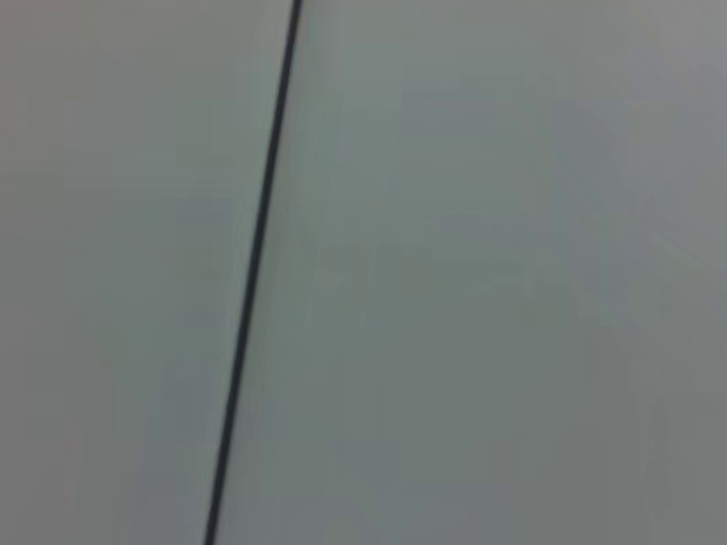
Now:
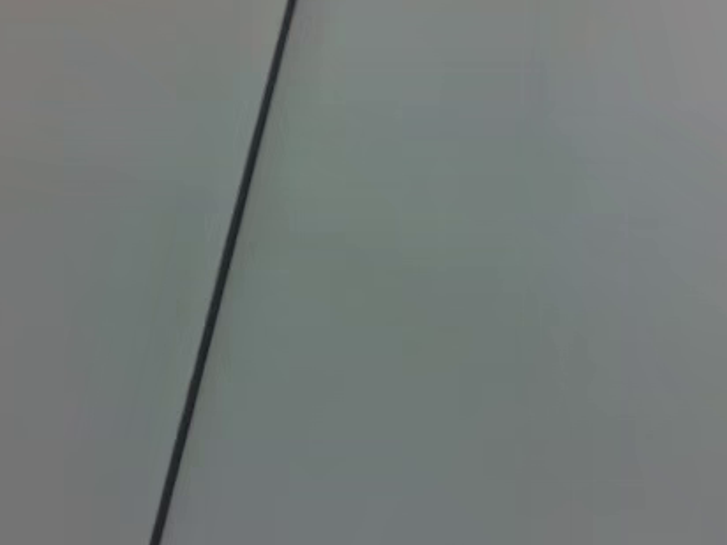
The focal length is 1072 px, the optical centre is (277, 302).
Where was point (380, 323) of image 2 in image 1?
[432, 317]
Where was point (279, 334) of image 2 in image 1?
[327, 337]
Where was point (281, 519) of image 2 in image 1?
[347, 533]
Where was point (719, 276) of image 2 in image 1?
out of view
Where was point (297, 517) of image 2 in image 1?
[364, 530]
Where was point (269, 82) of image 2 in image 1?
[292, 73]
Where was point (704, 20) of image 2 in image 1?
out of view
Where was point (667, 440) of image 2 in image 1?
out of view
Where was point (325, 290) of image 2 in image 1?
[371, 287]
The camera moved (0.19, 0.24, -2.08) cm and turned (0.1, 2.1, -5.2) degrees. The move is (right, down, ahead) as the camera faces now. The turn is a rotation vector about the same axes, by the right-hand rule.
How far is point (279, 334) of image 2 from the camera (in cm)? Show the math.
Match in image 1: (327, 337)
Lens distortion: small
Corrected for the turn = (327, 337) rotated by (-0.1, -2.1, 5.2) degrees = (284, 341)
Parallax in y = 341 − 334 = 7 px, too small to triangulate
Estimated depth ≈ 39.9 cm
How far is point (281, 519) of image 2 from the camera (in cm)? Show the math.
Match in image 1: (347, 533)
Lens distortion: small
Corrected for the turn = (347, 533) rotated by (-0.1, -2.1, 5.2) degrees = (286, 538)
Parallax in y = 538 − 519 = 19 px
Pixels from centre = 538 − 302 = 236 px
Depth = (focal length × move down − pixels from centre × move ahead) / parallax = (1072 × 0.24 − 236 × (-2.08)) / 19 = (257.28 − (-490.88)) / 19 = 748.16 / 19 = 39.4 cm
